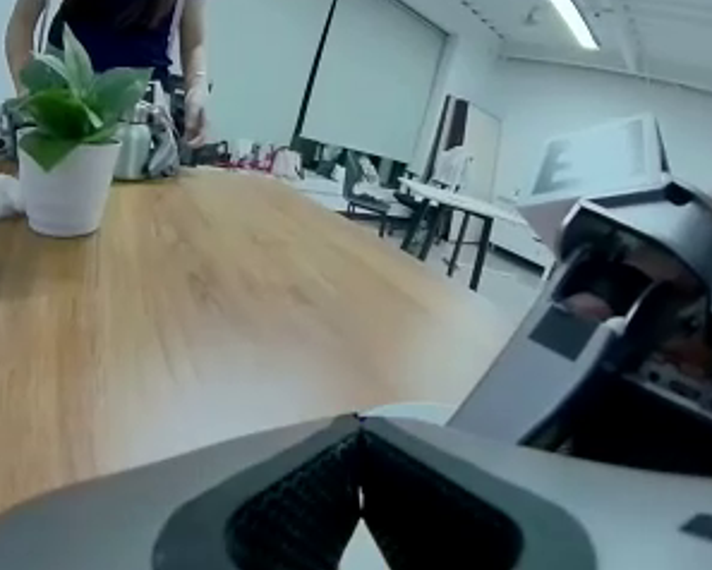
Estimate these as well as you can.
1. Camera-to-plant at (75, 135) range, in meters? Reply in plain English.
Around 0.26 m.
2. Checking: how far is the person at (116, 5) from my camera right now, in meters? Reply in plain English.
It's roughly 0.56 m from the lens.
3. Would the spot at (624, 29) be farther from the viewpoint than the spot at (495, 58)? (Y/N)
N
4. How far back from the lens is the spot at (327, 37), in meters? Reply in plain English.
About 3.03 m from the camera.
